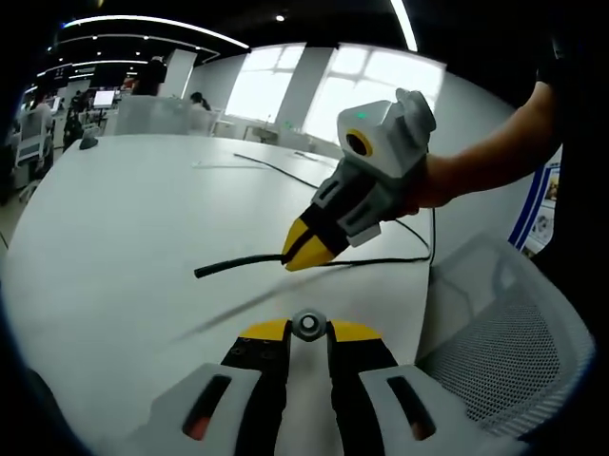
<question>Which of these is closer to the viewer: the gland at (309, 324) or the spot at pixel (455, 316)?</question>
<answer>The gland at (309, 324).</answer>
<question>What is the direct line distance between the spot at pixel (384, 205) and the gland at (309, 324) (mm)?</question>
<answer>Best guess: 120 mm.</answer>
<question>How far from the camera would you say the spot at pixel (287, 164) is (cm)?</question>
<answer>84.3 cm from the camera.</answer>
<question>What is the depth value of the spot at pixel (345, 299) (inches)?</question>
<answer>Depth: 8.8 in.</answer>
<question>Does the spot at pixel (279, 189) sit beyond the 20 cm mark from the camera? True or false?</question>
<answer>True</answer>
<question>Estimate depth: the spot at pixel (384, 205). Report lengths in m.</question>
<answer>The spot at pixel (384, 205) sits about 0.172 m away.</answer>
